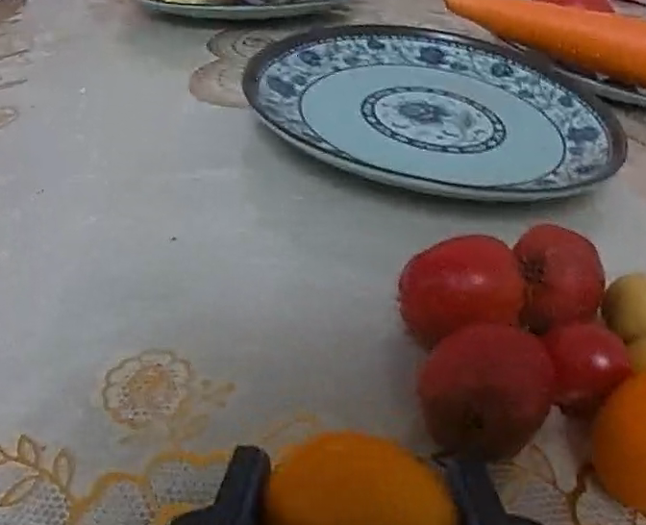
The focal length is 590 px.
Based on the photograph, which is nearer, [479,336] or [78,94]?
[479,336]

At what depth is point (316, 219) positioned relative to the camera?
20.5 cm

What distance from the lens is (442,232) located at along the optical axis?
0.673ft

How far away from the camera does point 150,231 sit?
0.640 feet

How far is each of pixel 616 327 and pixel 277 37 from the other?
0.279m

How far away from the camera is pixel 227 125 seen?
25.6cm

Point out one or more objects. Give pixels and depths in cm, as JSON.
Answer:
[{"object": "blue plate", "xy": [434, 115], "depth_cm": 26.6}, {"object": "orange", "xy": [360, 517], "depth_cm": 9.2}]

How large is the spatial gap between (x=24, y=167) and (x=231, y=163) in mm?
89

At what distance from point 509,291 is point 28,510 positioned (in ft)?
0.424

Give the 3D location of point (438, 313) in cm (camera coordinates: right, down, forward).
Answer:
(2.9, 1.3, 14.6)

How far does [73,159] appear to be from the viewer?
0.752ft

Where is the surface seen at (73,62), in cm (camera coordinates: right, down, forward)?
(-14.8, -12.0, 31.4)

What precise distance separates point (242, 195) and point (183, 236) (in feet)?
0.101

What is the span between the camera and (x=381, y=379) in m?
0.153

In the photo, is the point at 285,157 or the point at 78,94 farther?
the point at 78,94

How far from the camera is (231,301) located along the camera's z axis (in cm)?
17.2

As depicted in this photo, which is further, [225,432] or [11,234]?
[11,234]

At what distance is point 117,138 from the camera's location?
243mm
